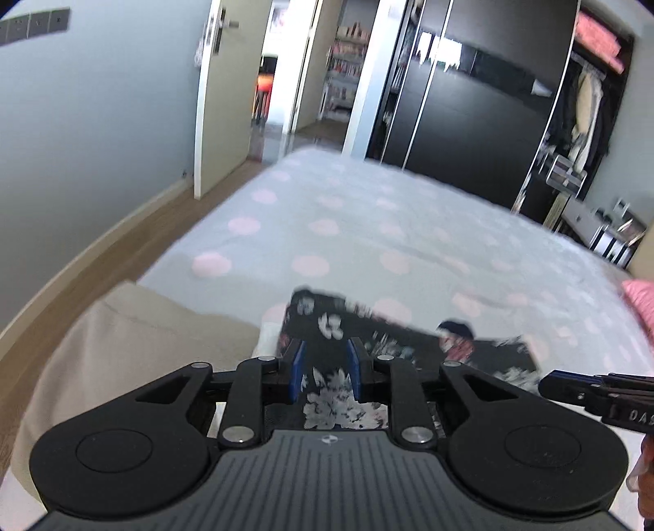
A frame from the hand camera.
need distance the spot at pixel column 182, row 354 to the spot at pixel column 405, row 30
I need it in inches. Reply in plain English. Going straight from the spot at pixel column 182, row 354 to the spot at pixel column 405, row 30 covers 85.4 in.
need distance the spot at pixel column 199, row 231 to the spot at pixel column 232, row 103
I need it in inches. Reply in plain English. Going straight from the spot at pixel column 199, row 231 to the spot at pixel column 232, row 103 covers 59.3 in.
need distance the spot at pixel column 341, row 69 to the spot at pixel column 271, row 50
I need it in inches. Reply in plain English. Going straight from the spot at pixel column 341, row 69 to the spot at pixel column 271, row 50 covers 43.3 in.
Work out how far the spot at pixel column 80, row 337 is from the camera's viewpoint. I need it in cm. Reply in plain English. The camera is separated from the spot at pixel column 80, row 337 by 25.5 cm.
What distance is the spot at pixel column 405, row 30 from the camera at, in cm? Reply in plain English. Relative to the camera, the spot at pixel column 405, row 30 sits at a depth of 150.2 cm.
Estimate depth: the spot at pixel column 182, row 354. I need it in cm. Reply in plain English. Measured from the camera, the spot at pixel column 182, row 354 is 28.1 cm away.
